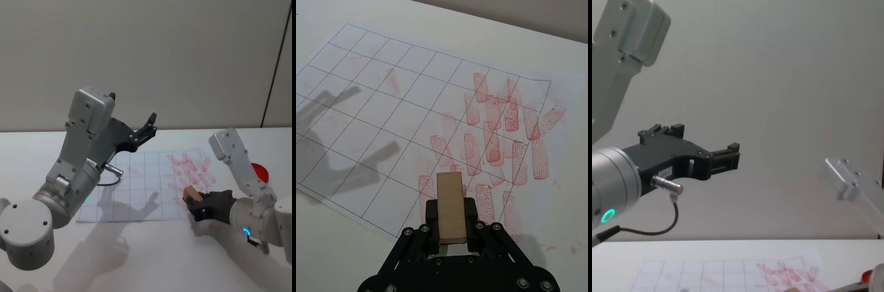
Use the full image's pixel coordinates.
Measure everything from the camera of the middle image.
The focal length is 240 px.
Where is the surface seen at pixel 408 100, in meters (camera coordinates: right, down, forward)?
(-0.033, -0.045, 0.238)

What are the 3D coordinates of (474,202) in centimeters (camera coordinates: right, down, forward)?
(2.2, 3.9, 16.4)

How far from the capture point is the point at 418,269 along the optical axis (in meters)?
0.11

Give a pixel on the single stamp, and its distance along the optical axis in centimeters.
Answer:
[450, 191], 16.5 centimeters

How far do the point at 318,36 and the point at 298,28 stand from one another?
3.4 cm

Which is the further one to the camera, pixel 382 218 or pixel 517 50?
pixel 517 50

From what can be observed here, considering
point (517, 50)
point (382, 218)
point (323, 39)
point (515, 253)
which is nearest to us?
point (515, 253)

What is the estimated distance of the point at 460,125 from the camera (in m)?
0.22

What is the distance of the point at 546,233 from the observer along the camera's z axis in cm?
18.3

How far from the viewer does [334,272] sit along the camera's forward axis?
0.19 m

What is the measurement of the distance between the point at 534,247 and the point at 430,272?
0.352 feet

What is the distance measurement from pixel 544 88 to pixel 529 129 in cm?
4.6

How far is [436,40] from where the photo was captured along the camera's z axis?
0.849ft

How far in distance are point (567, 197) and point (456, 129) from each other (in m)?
0.11

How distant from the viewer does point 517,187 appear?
0.652 ft

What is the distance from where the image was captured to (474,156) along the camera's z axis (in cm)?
21.2

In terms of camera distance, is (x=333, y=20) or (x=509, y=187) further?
(x=333, y=20)

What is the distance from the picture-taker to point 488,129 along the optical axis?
21.9 cm
